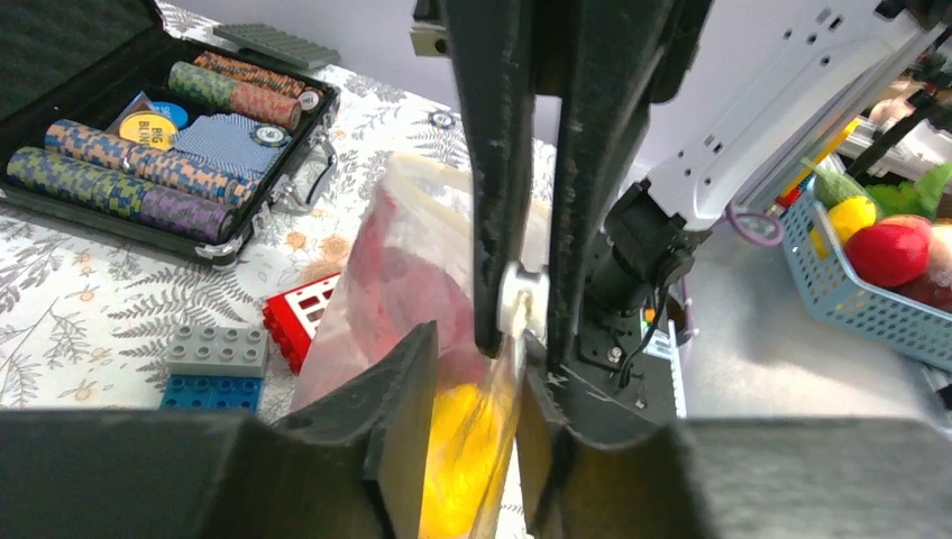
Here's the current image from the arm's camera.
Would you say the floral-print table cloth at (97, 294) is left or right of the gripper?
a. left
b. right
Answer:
a
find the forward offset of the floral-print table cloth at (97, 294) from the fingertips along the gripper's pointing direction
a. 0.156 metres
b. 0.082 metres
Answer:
a
